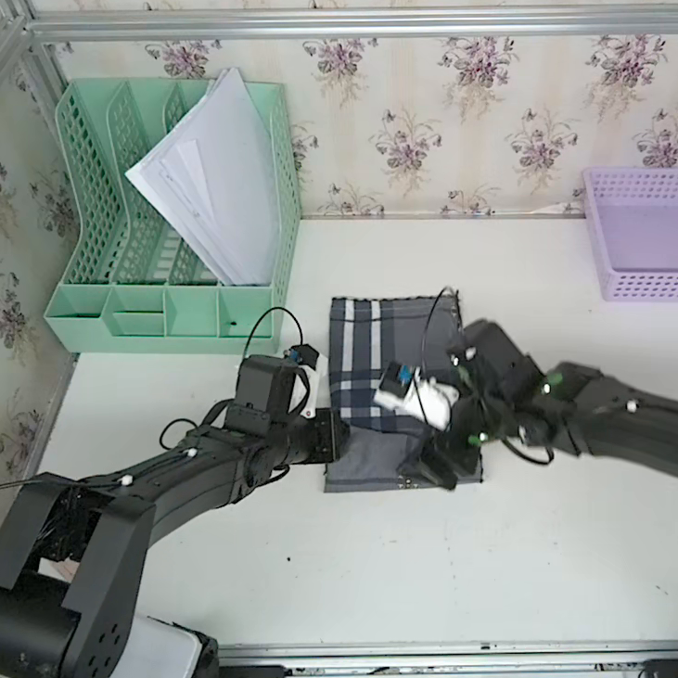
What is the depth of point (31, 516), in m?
0.462
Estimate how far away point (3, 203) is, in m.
0.949
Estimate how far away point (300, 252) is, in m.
1.190
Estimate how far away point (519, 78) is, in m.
1.069
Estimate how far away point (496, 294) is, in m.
1.114
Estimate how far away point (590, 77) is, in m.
1.076
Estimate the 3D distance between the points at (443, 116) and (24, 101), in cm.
63.6
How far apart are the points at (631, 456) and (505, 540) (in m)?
0.353
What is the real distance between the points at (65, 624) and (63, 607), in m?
0.010
